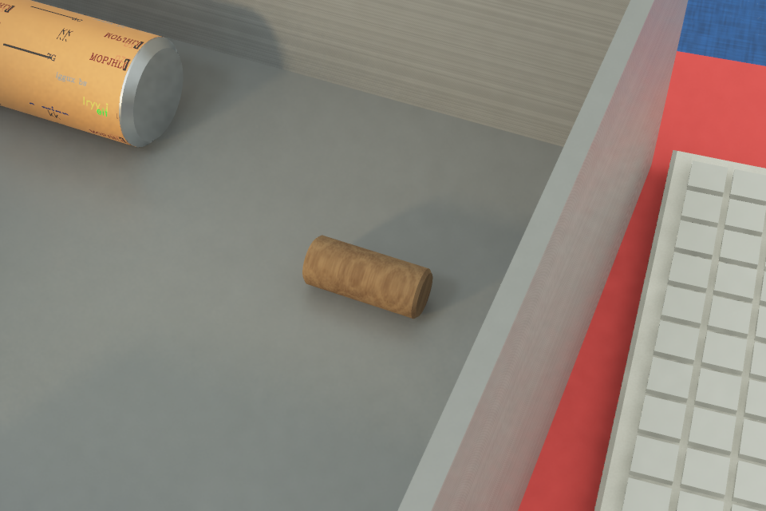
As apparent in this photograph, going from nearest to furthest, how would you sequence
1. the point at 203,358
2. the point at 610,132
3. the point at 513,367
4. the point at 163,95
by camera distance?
the point at 513,367
the point at 610,132
the point at 203,358
the point at 163,95

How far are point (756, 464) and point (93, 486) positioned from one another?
0.252 meters

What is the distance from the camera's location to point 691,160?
55.6 centimetres

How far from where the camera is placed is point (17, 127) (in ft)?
1.944

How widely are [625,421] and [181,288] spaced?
0.648ft

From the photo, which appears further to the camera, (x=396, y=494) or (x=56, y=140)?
(x=56, y=140)

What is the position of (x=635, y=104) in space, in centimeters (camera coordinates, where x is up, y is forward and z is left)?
(5.3, 42.5, -8.9)

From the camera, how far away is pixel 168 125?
58.5 cm

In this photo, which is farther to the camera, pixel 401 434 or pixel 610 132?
pixel 401 434

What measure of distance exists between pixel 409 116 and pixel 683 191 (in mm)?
138

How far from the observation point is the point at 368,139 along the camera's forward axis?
1.915ft

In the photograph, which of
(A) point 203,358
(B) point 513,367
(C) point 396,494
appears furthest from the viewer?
(A) point 203,358

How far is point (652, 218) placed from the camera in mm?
552

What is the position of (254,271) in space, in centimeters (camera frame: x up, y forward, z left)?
(-0.7, 53.1, 5.6)

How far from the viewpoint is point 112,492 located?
1.517ft

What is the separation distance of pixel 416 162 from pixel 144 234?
13.1cm

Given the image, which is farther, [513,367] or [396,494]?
[396,494]

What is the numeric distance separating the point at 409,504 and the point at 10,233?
33.4 cm

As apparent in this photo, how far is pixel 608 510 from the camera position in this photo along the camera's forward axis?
44.2 centimetres

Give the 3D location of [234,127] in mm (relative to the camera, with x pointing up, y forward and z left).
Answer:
(63, 590, 72)

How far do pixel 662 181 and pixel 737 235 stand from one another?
0.056 metres

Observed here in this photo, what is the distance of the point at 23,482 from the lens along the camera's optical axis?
466 millimetres

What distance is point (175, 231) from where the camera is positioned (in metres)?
0.547
